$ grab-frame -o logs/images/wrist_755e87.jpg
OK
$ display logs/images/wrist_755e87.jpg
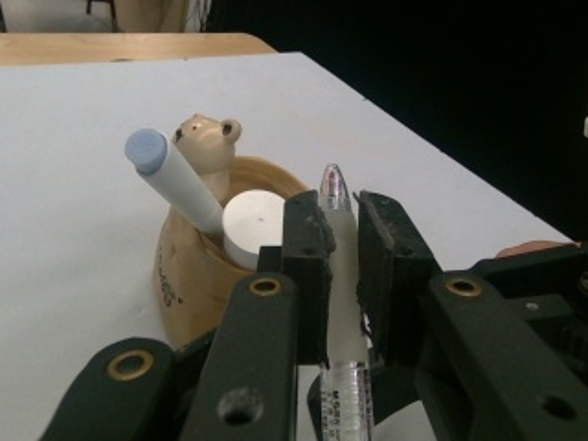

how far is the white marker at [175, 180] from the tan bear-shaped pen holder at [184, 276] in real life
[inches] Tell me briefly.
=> Around 2.5 inches, point to point.
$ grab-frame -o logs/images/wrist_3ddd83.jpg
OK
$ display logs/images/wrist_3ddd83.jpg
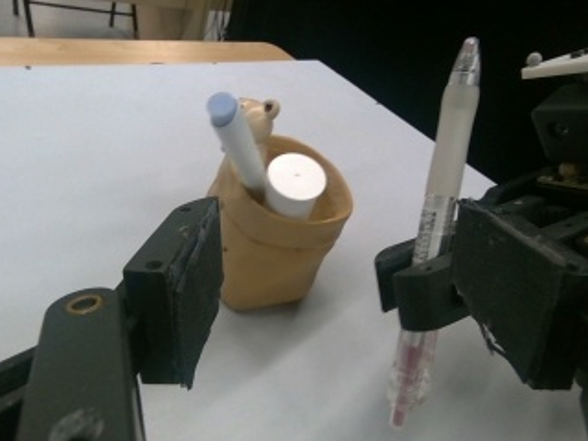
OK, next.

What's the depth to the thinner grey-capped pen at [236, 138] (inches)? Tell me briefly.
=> 6.0 inches from the camera.
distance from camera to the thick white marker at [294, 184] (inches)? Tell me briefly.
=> Somewhere near 6.9 inches.
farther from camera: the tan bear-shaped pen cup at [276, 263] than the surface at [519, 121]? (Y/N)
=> N.
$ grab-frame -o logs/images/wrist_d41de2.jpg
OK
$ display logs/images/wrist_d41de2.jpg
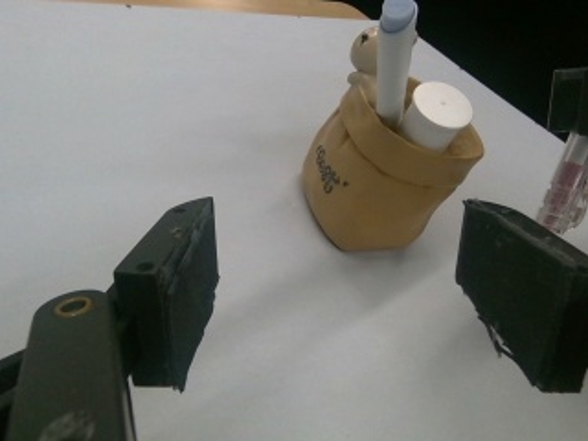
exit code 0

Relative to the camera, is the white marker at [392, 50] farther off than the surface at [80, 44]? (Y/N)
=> N.
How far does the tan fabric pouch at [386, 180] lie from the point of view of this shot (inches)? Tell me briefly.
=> I'd say 7.4 inches.
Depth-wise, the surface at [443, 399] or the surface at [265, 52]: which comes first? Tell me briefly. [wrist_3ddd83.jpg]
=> the surface at [443, 399]
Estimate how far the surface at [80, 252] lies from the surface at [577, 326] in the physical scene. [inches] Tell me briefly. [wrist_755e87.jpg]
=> About 9.0 inches apart.
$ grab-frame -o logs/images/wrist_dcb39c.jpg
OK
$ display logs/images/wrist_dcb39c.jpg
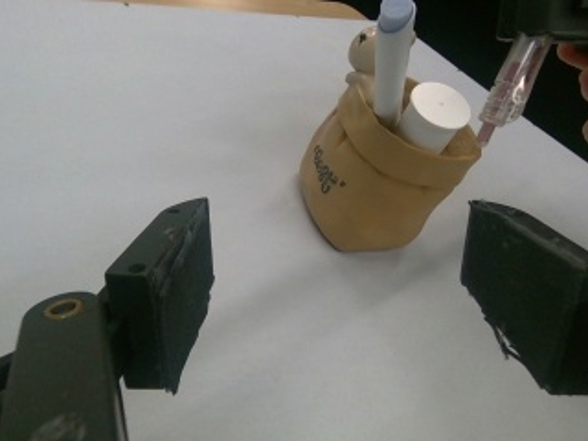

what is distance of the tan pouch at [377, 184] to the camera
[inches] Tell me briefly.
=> The camera is 7.5 inches from the tan pouch at [377, 184].
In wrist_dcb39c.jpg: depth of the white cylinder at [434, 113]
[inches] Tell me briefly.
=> 6.5 inches.
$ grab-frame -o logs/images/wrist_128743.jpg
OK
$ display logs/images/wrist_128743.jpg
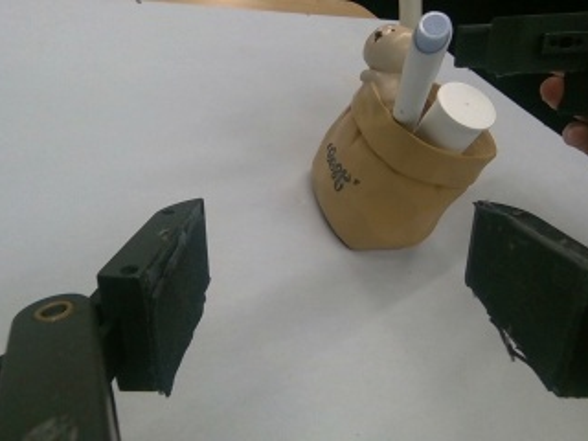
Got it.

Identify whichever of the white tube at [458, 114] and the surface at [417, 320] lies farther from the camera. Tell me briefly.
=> The surface at [417, 320].
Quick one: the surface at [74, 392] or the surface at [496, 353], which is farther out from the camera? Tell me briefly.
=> Probably the surface at [496, 353].
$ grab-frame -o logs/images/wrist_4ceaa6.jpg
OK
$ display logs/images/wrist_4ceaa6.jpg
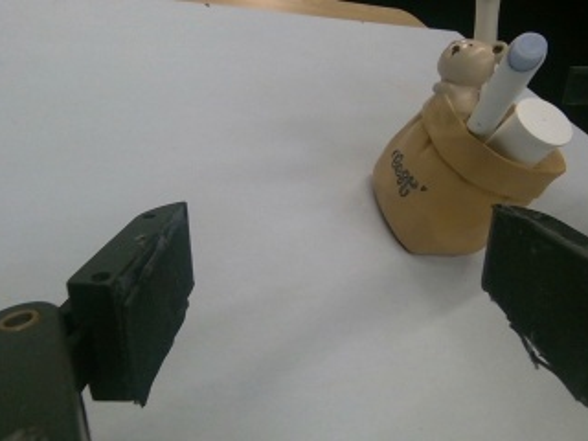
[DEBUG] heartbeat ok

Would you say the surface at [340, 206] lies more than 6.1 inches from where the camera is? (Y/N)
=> Y.
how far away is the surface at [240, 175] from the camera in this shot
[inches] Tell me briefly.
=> Its depth is about 9.0 inches.
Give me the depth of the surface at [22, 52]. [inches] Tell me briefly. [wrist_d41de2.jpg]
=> Close to 10.2 inches.
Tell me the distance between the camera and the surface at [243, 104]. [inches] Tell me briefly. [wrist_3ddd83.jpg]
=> Looks like 8.0 inches.
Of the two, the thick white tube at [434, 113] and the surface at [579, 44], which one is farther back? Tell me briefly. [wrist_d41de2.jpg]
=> The surface at [579, 44], I'd say.
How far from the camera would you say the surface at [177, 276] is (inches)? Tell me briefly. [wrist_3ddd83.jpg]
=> About 2.7 inches from the camera.
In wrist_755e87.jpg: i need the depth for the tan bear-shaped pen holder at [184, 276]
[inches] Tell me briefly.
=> Close to 6.5 inches.
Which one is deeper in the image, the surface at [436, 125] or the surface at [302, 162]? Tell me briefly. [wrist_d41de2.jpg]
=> The surface at [302, 162], I'd say.
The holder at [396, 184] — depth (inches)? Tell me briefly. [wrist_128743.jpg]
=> 7.5 inches or so.
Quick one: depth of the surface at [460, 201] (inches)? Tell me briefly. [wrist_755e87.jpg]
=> The camera is 16.2 inches from the surface at [460, 201].
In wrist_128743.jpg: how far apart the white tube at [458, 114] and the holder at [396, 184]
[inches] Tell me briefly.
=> They're about 1.7 inches apart.
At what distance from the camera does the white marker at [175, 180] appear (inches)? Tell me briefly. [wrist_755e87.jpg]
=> Estimated at 4.4 inches.
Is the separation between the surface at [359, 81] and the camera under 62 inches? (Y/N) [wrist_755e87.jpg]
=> Y.
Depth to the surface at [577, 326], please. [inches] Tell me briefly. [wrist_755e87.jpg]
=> The depth is 4.5 inches.
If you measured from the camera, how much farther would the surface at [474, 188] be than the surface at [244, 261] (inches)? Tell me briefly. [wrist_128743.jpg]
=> Roughly 4.9 inches.
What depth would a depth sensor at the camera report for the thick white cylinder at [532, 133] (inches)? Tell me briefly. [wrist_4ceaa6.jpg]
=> Estimated at 6.5 inches.
